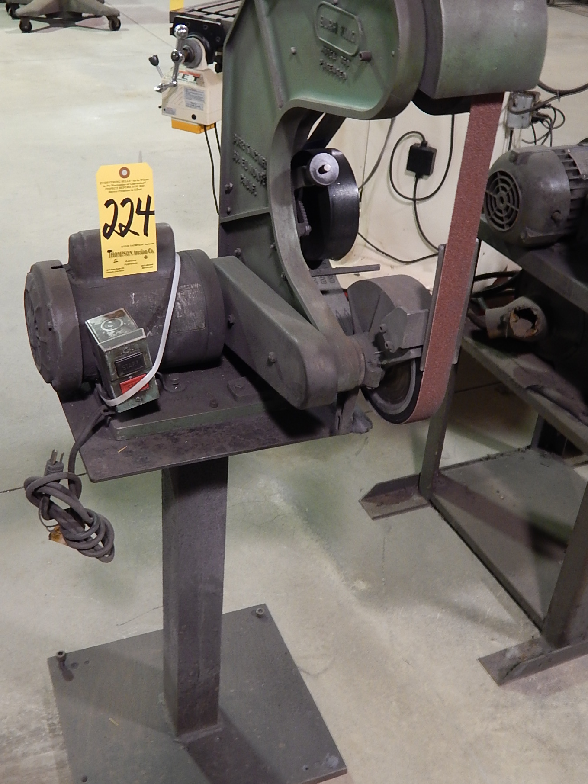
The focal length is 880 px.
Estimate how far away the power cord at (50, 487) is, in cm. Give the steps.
Edges: (103, 404), (106, 563)
Physical size ≈ 21.4 cm
Size in the image = √((106 - 103)² + (563 - 404)²) = 159 px
Depth = focal length × physical size / size in the image = 880 × 21.4 / 159 = 118.4 cm
